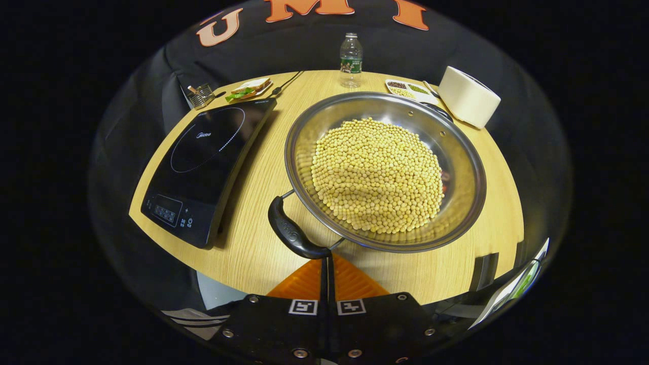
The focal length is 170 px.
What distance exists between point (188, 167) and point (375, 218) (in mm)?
312

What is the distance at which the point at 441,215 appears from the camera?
0.17 m

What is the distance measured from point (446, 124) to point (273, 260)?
1.128 feet

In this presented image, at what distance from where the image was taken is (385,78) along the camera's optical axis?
0.45m

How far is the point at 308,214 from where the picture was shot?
212 millimetres

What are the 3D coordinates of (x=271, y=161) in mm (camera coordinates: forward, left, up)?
(263, 92, 47)

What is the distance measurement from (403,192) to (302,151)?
15.3 centimetres

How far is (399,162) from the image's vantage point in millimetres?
233

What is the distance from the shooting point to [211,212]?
0.17 meters

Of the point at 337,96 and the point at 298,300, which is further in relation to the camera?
the point at 337,96

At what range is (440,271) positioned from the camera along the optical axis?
149mm

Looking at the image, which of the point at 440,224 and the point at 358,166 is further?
the point at 358,166

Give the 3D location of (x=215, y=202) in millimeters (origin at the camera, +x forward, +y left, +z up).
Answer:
(175, 142, -24)

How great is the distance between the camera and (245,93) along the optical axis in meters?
0.36

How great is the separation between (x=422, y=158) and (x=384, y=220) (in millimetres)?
137

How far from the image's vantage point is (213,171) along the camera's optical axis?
0.653 feet

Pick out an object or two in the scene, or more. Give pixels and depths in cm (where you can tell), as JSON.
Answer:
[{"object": "small glass holder", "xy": [200, 95]}, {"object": "black induction cooktop", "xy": [207, 156], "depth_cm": 21.4}, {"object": "white appliance", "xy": [469, 96]}, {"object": "wooden table", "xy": [253, 253], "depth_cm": 18.6}, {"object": "water bottle", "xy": [351, 60]}, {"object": "wide steel pot", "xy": [304, 126], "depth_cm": 20.8}]
